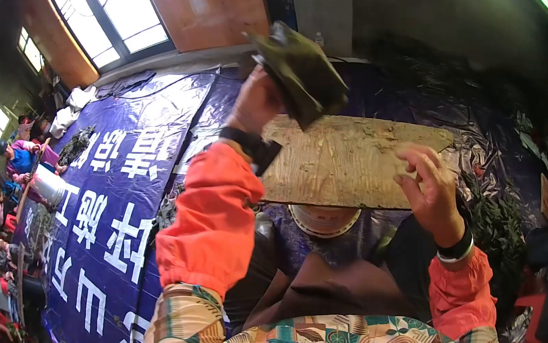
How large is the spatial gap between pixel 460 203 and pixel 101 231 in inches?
66.66

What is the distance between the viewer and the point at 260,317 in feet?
1.117

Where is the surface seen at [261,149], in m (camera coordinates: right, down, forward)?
(-0.022, -0.039, 0.368)

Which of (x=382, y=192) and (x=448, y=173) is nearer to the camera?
(x=448, y=173)

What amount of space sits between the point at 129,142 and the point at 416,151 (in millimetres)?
1765

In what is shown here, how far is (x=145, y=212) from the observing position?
1044 mm

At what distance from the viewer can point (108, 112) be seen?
69.09 inches

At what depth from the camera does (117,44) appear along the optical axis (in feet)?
5.721

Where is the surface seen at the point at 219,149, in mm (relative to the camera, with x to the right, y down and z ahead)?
(-81, -33, 307)

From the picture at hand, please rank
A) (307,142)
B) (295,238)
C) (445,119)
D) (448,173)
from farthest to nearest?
(445,119) → (295,238) → (307,142) → (448,173)

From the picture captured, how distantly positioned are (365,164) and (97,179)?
183.8 cm

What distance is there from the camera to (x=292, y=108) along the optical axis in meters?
0.322

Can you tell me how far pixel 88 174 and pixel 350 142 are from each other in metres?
2.010

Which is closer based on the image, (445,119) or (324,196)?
(324,196)

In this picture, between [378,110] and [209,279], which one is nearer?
[209,279]

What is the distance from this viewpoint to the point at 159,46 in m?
1.771

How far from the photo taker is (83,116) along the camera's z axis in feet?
6.226

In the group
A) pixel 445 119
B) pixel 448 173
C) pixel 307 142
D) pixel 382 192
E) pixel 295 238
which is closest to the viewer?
pixel 448 173

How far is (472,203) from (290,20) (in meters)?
1.708

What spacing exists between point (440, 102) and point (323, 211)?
1.248 metres

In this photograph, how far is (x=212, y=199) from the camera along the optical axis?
272 millimetres

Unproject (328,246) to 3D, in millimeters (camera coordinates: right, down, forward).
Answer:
(223, 308, 819)

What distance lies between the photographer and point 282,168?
0.575 m
